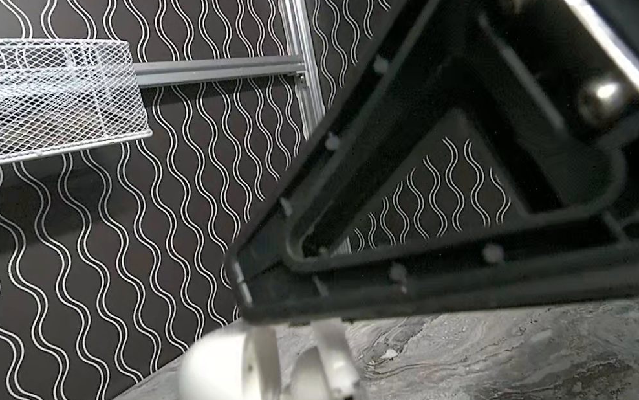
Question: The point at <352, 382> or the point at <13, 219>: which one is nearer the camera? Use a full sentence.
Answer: Looking at the point at <352, 382> and the point at <13, 219>, the camera sits closer to the point at <352, 382>.

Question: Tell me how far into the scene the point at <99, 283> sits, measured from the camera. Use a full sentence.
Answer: Along the camera's viewing axis, the point at <99, 283> is 24.3 in out.

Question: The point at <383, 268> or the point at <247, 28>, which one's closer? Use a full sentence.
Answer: Between the point at <247, 28> and the point at <383, 268>, the lens is nearest to the point at <383, 268>.

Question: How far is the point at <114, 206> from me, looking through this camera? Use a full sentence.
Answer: The distance between the lens and the point at <114, 206> is 25.3 in.

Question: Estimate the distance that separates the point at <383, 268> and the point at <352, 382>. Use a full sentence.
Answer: The real-world distance between the point at <383, 268> and the point at <352, 382> is approximately 1.0 in.

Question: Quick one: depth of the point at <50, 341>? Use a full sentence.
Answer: From where the picture was taken, the point at <50, 341> is about 22.3 in away.

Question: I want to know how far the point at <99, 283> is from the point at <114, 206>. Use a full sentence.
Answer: From the point at <99, 283> to the point at <114, 206> it is 4.1 in.

